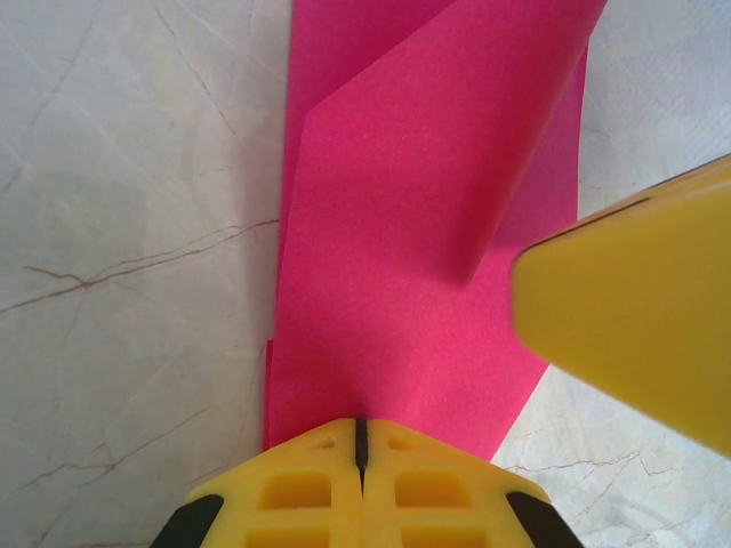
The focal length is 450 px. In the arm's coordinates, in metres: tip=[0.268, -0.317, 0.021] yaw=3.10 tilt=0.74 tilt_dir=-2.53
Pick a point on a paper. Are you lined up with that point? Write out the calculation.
Paper: pixel (404, 168)
Where the gripper would land, going straight down: (354, 440)
Gap right in the image ~ 0.010 m
Gap up in the image ~ 0.057 m
Image right, in the arm's axes = (cos(yaw), sin(yaw)) = (cos(3.10), sin(3.10)) = (-0.999, 0.042)
Image up, in the arm's axes = (-sin(yaw), cos(yaw)) = (-0.042, -0.999)
Move = gap right * image right + gap up * image up = 0.010 * (-0.999, 0.042) + 0.057 * (-0.042, -0.999) = (-0.012, -0.057) m
Goal = tip + move = (0.268, -0.317) + (-0.012, -0.057) = (0.256, -0.374) m
Length of the move = sqrt((-0.012)**2 + (-0.057)**2) = 0.058 m
Lined up (within 0.02 m)? 0.058 >= 0.02, so no
